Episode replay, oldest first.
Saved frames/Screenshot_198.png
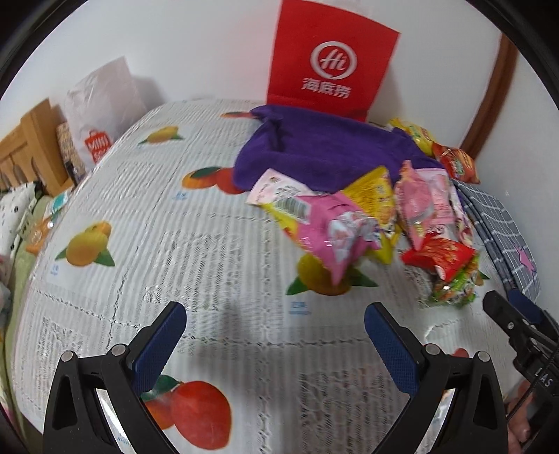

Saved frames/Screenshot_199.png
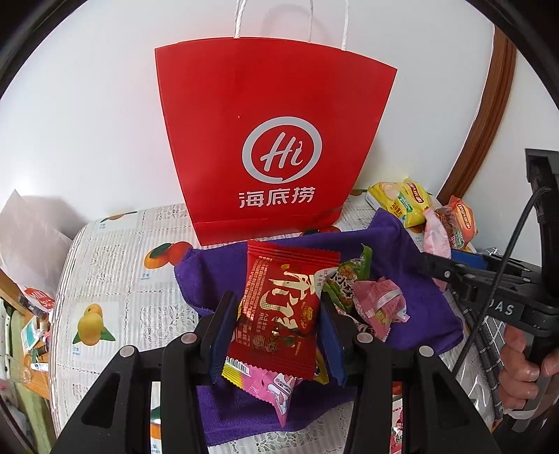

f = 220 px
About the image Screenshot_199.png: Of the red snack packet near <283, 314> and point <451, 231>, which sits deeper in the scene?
point <451, 231>

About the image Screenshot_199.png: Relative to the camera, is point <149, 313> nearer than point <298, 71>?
no

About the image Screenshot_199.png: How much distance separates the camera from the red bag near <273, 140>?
192mm

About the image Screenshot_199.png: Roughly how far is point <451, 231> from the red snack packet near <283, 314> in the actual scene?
403mm

